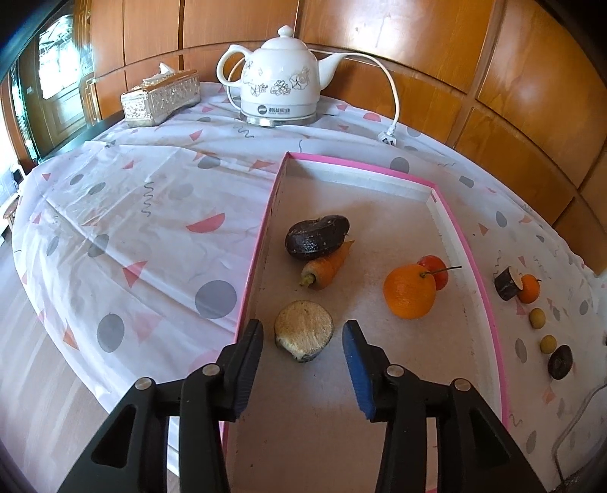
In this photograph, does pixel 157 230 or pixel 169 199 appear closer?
pixel 157 230

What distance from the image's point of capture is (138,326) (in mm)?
135

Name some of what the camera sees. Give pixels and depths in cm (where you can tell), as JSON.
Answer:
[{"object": "small red fruit", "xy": [436, 267]}, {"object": "white teapot", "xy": [279, 87], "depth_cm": 29.8}, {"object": "tissue box", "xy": [161, 99], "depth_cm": 33.3}, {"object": "carrot", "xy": [328, 264], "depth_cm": 16.1}, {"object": "pink-rimmed tray", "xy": [262, 235], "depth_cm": 16.3}, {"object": "dark avocado", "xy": [317, 237], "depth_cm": 15.8}]

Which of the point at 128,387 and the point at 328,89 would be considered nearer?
the point at 128,387

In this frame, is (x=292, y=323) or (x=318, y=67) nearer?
(x=292, y=323)

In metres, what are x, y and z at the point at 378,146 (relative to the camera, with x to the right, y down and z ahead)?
(0.111, -0.169, 0.292)

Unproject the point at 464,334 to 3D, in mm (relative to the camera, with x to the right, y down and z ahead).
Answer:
(141, 61, 159)

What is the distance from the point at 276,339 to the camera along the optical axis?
0.130 m

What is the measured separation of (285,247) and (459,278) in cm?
16.8

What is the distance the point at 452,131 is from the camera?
35.6 centimetres

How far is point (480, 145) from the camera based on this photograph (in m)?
0.342

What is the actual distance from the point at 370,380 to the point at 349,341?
32mm

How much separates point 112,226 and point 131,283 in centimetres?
9.1

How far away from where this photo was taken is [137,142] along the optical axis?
0.305m

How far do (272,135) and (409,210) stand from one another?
0.724 ft

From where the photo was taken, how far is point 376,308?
16.7 cm

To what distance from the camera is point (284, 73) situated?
280 mm

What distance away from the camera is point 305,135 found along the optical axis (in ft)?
1.052
